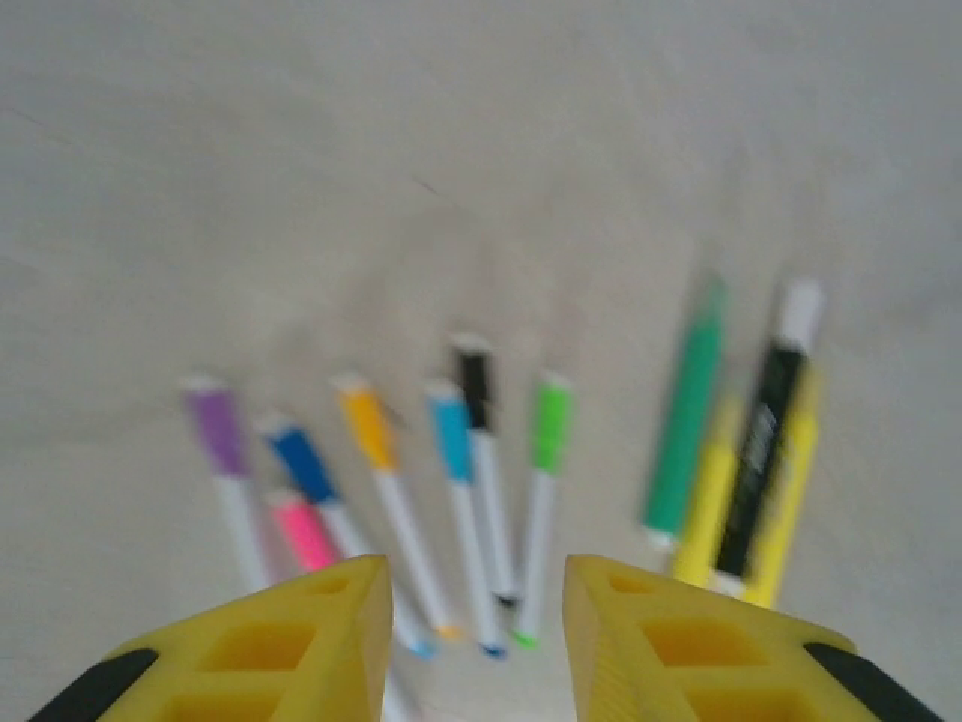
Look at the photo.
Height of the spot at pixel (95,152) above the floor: 0 cm
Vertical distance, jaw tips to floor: 16 cm
